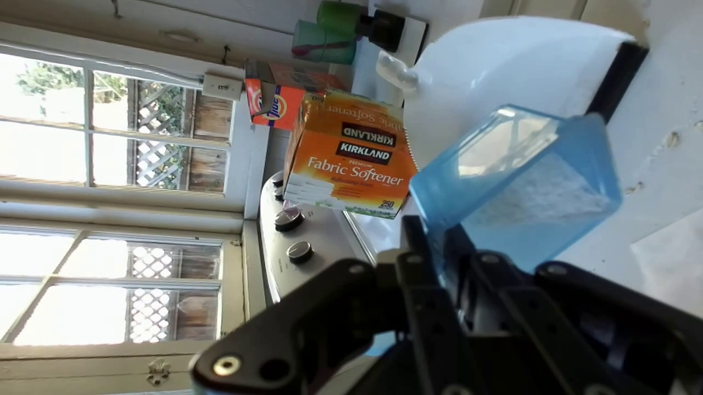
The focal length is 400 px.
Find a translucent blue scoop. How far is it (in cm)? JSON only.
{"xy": [520, 182], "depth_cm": 15.3}
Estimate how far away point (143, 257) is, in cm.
132.2
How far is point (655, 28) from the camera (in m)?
0.29
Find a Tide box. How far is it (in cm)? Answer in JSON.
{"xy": [277, 83], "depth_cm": 87.7}
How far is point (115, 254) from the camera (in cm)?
130.9
